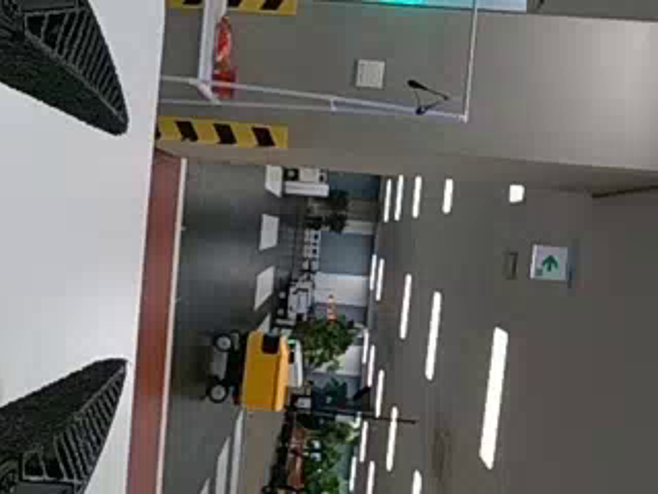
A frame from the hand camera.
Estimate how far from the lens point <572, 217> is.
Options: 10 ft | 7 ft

10 ft

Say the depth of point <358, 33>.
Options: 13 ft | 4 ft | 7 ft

7 ft

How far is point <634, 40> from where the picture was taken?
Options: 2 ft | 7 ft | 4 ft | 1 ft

7 ft

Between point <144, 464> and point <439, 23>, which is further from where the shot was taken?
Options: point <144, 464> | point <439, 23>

point <144, 464>

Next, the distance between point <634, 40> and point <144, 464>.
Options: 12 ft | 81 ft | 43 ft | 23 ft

12 ft

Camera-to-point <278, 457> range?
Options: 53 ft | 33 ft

33 ft

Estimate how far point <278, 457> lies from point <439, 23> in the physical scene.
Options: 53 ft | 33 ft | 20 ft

33 ft

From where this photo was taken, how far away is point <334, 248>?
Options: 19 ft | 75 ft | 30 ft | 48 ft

30 ft

